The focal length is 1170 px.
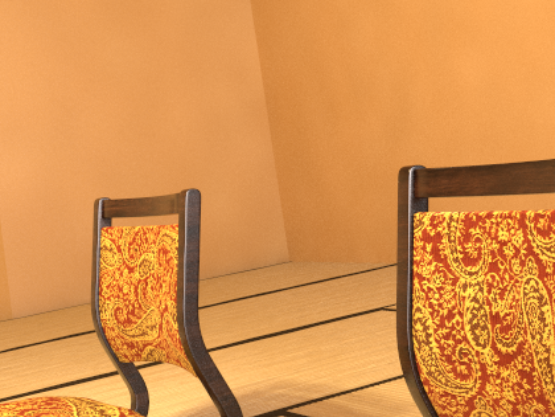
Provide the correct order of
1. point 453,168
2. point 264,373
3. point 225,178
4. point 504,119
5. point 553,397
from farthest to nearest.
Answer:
point 225,178 > point 504,119 > point 264,373 > point 453,168 > point 553,397

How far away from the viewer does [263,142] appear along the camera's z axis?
6103 mm

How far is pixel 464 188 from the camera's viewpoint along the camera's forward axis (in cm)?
155

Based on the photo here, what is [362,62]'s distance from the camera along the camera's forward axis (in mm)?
5316

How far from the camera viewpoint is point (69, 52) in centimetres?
558

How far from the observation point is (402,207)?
5.40 feet

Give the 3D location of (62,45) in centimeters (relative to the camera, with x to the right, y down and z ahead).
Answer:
(-103, -78, 556)

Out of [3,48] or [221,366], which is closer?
[221,366]

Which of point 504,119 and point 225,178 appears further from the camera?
point 225,178

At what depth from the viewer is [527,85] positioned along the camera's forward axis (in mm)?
4431

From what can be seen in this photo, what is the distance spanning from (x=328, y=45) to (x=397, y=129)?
623 millimetres

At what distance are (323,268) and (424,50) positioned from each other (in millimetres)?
1239

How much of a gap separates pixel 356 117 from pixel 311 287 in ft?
3.07

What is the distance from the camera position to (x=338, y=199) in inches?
223

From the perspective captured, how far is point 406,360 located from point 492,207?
316 cm

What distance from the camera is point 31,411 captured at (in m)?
2.31

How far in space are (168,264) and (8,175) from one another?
10.8 ft

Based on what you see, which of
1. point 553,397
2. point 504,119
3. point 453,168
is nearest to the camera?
point 553,397

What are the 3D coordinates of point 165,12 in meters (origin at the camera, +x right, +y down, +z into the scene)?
(-0.56, -0.99, 5.84)

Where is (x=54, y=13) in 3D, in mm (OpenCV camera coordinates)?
(-1068, -931, 5545)

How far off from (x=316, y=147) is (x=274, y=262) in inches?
27.8

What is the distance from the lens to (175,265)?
88.9 inches

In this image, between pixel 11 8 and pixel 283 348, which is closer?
pixel 283 348
